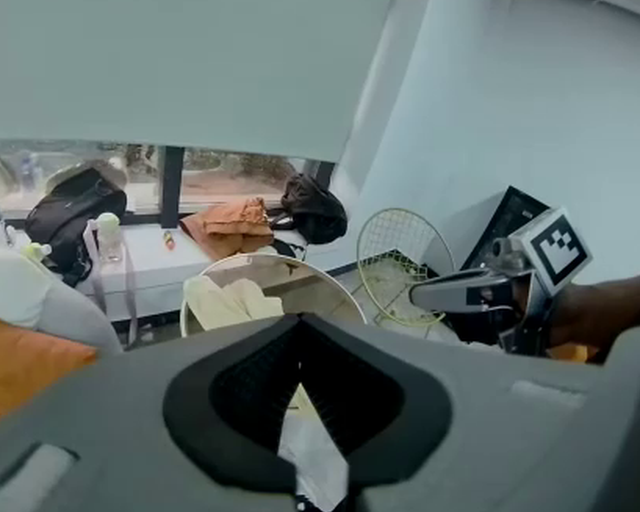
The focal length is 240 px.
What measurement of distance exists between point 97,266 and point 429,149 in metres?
2.060

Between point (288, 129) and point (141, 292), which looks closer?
point (141, 292)

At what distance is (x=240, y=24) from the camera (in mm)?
559

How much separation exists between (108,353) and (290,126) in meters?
1.116

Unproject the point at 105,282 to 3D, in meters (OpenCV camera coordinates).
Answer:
(-0.757, 0.136, 0.679)

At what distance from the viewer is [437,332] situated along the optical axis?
1.656 meters

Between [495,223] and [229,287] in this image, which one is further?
[495,223]

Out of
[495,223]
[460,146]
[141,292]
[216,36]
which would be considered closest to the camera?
[216,36]

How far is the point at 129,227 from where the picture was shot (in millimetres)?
857

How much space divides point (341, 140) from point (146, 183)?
1089 millimetres

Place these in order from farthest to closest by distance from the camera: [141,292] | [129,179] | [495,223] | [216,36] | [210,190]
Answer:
[495,223] → [210,190] → [129,179] → [141,292] → [216,36]

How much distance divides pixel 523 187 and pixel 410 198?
938 millimetres

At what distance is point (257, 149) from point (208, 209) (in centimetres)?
36.8

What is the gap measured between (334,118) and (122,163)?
1.142m

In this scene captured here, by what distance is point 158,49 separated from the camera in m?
0.470

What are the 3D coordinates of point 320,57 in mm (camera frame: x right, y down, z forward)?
(13, -890, 831)

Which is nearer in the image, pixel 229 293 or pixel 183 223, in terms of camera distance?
pixel 229 293

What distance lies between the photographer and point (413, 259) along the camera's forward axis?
2213 millimetres

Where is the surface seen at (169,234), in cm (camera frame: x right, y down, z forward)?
(-65.0, -7.2, 91.8)

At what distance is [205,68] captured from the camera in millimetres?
604

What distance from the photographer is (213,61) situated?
60.5 cm

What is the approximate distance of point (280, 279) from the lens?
107.5cm

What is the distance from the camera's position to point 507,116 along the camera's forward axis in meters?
1.419
